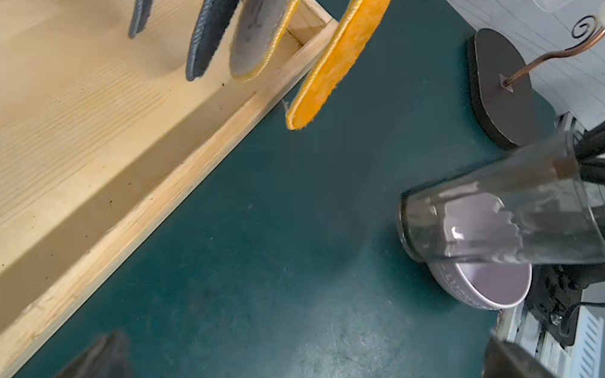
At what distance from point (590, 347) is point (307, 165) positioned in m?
0.404

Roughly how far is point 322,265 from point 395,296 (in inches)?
3.27

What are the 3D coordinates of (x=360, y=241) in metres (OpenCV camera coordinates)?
(0.058, 0.047, 0.413)

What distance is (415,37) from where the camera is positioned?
1.907ft

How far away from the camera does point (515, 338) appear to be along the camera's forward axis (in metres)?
0.460

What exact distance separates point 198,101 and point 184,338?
0.630ft

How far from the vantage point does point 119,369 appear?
0.312 ft

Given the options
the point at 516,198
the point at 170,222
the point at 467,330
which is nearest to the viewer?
the point at 516,198

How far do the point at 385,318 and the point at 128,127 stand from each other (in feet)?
0.931

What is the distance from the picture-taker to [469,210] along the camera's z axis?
34.0 centimetres

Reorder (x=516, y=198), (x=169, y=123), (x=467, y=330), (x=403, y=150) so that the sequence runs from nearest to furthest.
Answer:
(x=516, y=198) → (x=169, y=123) → (x=467, y=330) → (x=403, y=150)

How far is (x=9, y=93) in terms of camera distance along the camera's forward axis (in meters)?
0.310

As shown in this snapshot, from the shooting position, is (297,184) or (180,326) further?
(297,184)

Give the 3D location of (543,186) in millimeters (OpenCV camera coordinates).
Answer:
(173, -3, 289)

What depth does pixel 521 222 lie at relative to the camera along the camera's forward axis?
1.005 ft

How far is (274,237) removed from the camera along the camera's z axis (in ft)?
1.224

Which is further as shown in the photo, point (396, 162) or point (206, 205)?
point (396, 162)

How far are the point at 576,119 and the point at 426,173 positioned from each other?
41.5 centimetres

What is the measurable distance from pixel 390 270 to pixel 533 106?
39.7 cm

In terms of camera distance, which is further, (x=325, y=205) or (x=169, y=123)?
(x=325, y=205)

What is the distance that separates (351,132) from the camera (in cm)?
45.7

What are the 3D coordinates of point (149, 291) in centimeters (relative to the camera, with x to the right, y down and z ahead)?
(-11.3, 7.0, 31.4)

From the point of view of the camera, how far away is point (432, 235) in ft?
1.232
